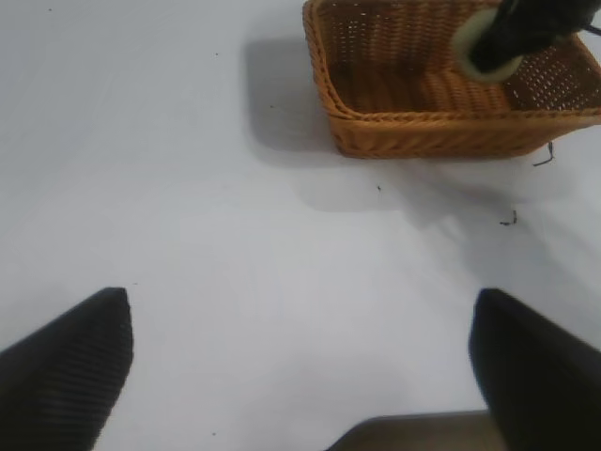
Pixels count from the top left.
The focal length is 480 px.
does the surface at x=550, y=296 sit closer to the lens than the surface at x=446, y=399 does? No
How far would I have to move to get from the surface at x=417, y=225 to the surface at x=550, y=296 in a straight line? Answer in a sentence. I'd say 0.120 m.
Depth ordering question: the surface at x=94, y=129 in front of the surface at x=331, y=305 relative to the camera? No
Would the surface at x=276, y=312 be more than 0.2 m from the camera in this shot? Yes
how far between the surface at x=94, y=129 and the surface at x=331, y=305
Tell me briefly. Roughly 0.274 m.
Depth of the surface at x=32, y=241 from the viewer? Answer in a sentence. I'd estimate 0.379 m.
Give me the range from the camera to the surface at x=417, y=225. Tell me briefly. 0.425 m, roughly.
